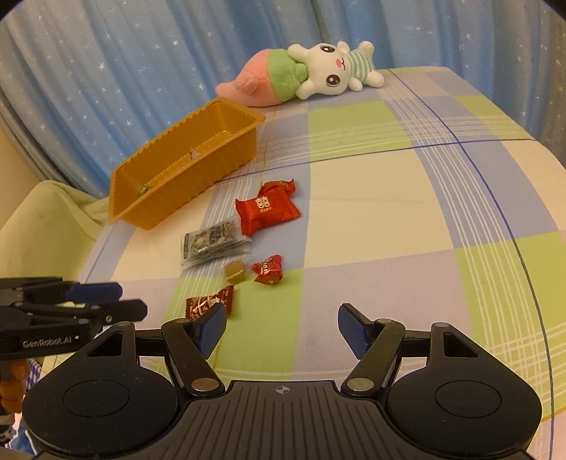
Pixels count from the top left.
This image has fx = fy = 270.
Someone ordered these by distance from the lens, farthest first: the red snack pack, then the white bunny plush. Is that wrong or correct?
Wrong.
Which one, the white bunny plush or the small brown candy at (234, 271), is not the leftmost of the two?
The white bunny plush.
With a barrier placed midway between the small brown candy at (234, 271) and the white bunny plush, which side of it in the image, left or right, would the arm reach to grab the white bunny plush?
Right.
